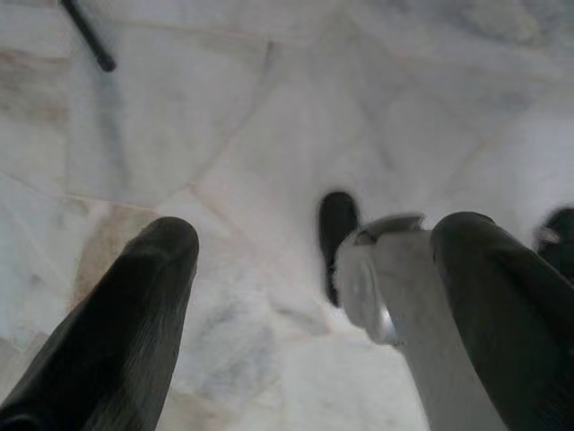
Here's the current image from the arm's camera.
<question>What's the camera depth reading for point [364, 97]? Tell me briefly.</question>
<answer>About 56 cm.</answer>
<question>How much distance lies between point [297, 31] and point [440, 235], point to point? Tell me briefly.</question>
<answer>I get 55 cm.</answer>
<question>Give the range difference of point [440, 235] relative to point [160, 256]. Tell me briefly.</question>
<answer>Point [440, 235] sits 2 cm further back.</answer>
<question>I want to know how far point [514, 252] is from the camera. Tell me briefly.</question>
<answer>Estimated at 8 cm.</answer>
